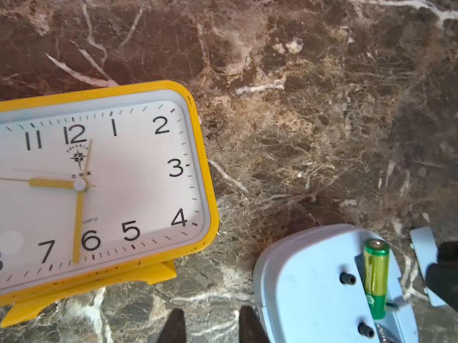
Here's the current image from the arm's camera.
The lateral move that lines the hand up with the yellow rectangular plastic clock @ (60, 192) is 8.5 centimetres left.
Along where the gripper points, the separation between its tips and the yellow rectangular plastic clock @ (60, 192) is 7.0 centimetres.
